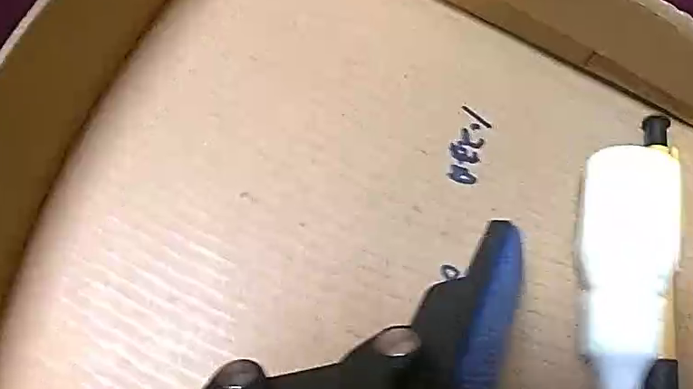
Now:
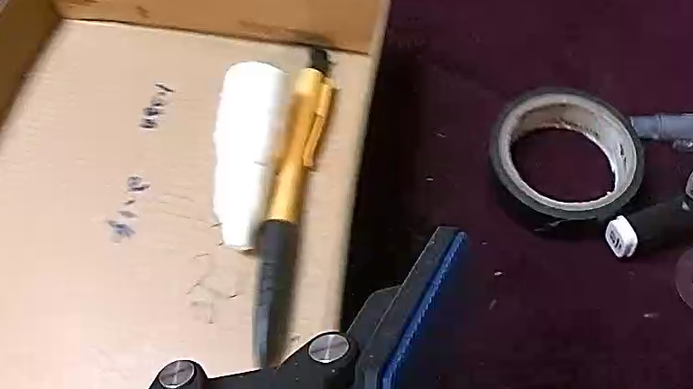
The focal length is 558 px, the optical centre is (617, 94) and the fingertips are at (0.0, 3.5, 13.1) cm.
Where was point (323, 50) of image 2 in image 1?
[670, 118]
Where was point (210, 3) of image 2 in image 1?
[567, 13]
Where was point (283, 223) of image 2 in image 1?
[671, 364]
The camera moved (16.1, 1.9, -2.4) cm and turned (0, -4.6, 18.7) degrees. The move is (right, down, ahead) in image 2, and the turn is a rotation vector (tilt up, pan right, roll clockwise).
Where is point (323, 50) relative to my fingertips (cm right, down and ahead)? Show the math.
Same point in image 1: (670, 118)
Lens distortion: too large to triangulate
Depth by eye ≈ 20.2 cm
Right of the camera ≈ -11.8 cm
Down from the camera ≈ -1.8 cm
From the fingertips = (right, down, depth) - fingertips = (-11.8, -1.8, 20.2) - (0.0, 3.5, 13.1) = (-11.8, -5.3, 7.1) cm
Between the fingers? no
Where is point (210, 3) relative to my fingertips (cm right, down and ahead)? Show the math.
Same point in image 1: (567, 13)
Lens distortion: too large to triangulate
Depth by eye ≈ 18.4 cm
Right of the camera ≈ -16.9 cm
Down from the camera ≈ -3.8 cm
From the fingertips = (right, down, depth) - fingertips = (-16.9, -3.8, 18.4) - (0.0, 3.5, 13.1) = (-16.9, -7.3, 5.3) cm
Between the fingers? no
